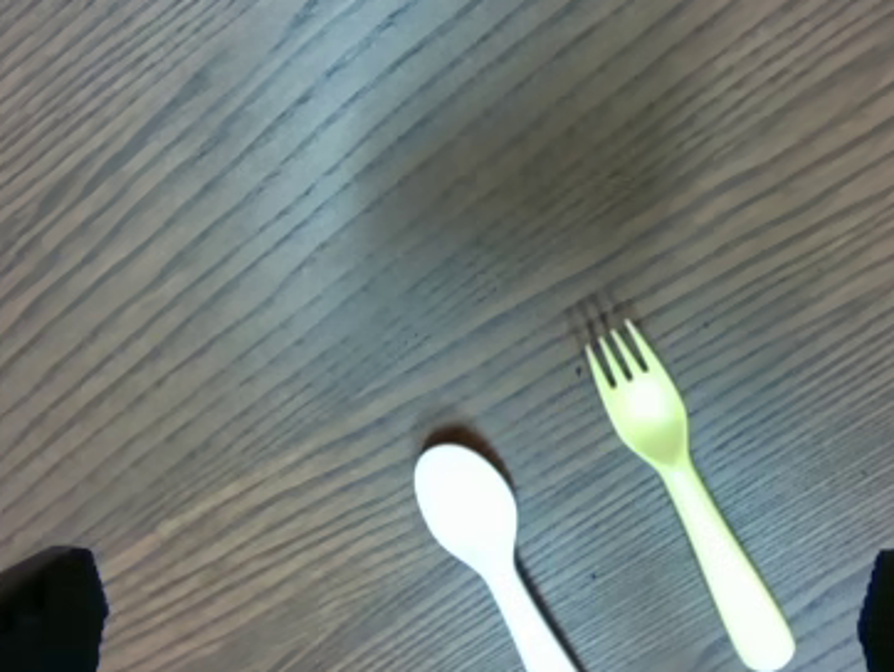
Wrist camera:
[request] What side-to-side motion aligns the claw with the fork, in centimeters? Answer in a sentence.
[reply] Relative to the jaws, the side-to-side position of the fork is 5.8 cm right.
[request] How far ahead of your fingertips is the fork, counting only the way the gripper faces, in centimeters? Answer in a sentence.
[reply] Only counting the approach direction, the fork is forward of the fingertip plane by 17.0 cm.
